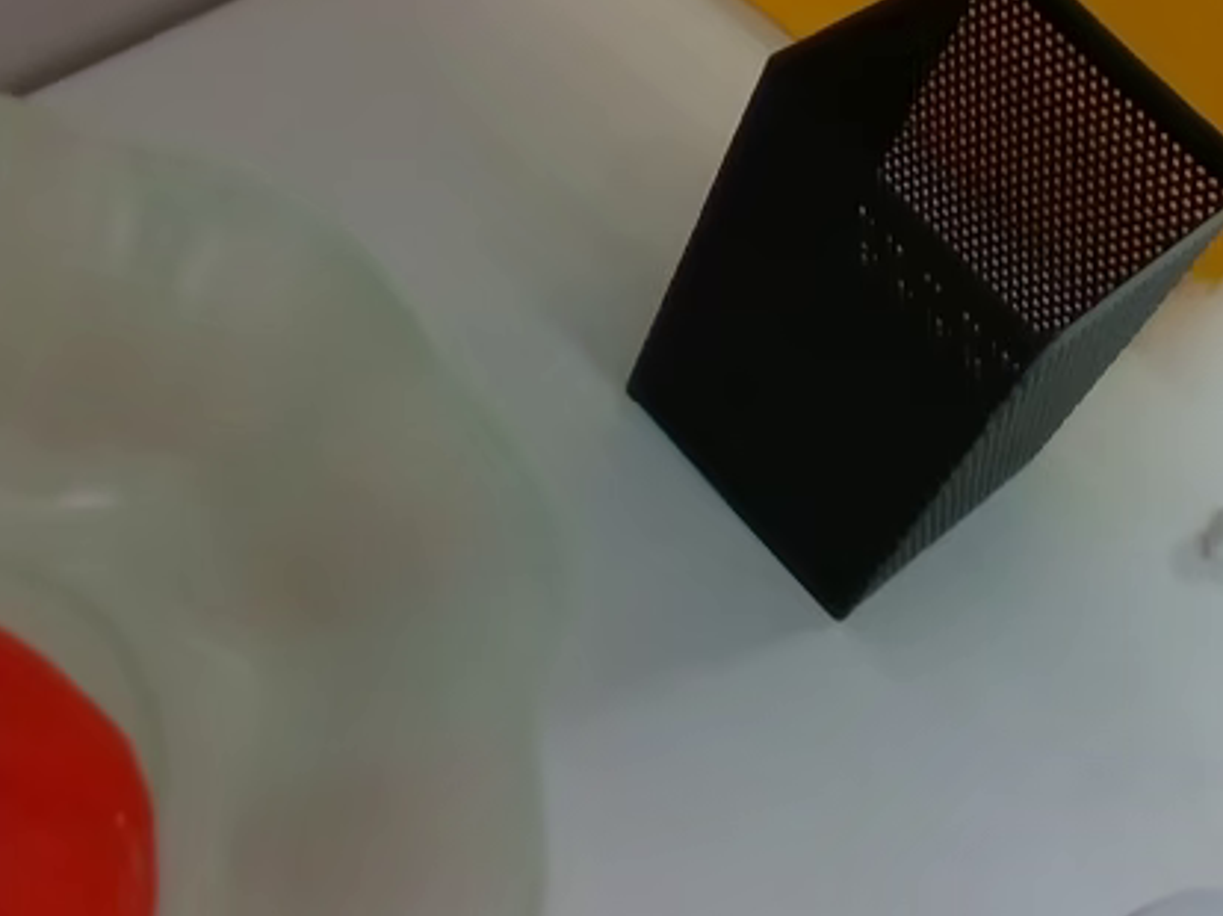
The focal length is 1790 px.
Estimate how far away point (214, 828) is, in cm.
32.1
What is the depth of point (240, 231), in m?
0.338
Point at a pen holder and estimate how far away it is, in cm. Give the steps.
Location: (964, 193)
Endpoints: (702, 472), (1109, 35)
Apparent size = √((1109 - 702)² + (472 - 35)²) = 597 px
Actual size ≈ 12.7 cm
Distance = focal length · actual size / apparent size = 1790 · 12.7 / 597 = 38.1 cm
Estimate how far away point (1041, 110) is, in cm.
37.2
